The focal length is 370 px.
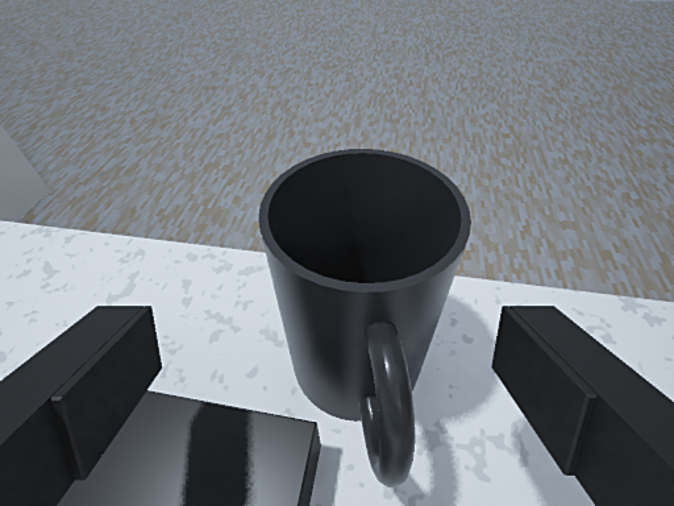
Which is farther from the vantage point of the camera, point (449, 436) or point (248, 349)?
point (248, 349)

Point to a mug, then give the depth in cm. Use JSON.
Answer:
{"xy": [363, 241], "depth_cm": 18.0}

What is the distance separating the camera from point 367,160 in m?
0.145

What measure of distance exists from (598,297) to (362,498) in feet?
0.593

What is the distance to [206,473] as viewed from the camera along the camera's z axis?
13.4cm

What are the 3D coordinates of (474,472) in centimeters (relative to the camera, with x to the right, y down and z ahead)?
(6.1, 9.8, 16.4)

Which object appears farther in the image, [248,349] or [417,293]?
[248,349]

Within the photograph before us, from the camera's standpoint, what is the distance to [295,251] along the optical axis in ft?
0.528

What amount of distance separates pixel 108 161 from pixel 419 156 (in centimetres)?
155.3

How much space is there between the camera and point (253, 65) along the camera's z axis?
102.60 inches

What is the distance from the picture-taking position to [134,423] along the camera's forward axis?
0.146 metres

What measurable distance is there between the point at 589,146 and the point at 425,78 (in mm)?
1077

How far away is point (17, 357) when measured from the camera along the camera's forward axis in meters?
0.204

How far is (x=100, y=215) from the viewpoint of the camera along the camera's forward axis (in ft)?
5.174

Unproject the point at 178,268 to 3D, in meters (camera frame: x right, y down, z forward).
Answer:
(-0.106, 0.010, 0.246)

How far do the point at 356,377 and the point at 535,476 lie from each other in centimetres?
9.8

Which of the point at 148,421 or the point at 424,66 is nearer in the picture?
the point at 148,421

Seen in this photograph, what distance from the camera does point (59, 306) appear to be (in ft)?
0.744
